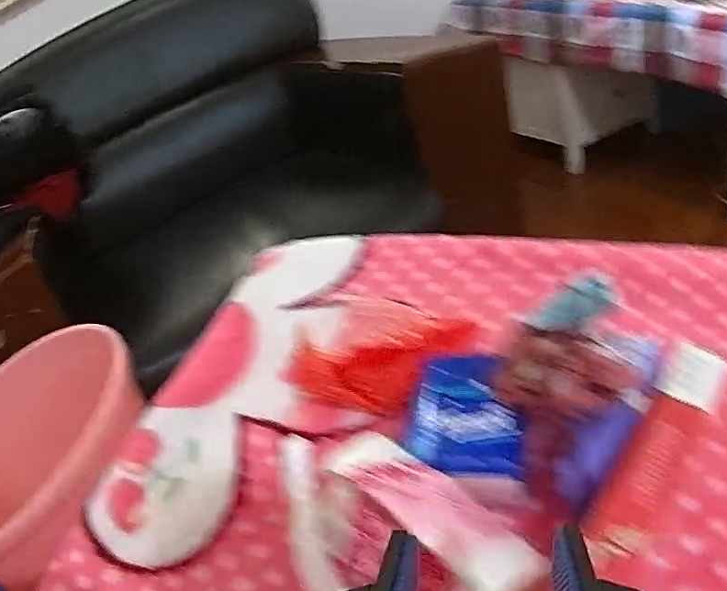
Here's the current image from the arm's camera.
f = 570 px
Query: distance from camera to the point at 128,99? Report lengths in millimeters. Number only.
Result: 1045
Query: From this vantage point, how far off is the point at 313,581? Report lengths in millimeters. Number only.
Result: 202
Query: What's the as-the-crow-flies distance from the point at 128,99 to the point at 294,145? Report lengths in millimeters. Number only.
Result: 371
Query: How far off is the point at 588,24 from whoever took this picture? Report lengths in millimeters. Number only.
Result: 1200
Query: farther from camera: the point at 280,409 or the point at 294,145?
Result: point at 294,145
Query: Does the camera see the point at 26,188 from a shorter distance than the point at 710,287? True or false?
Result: False
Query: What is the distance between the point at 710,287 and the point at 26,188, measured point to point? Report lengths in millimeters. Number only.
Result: 928
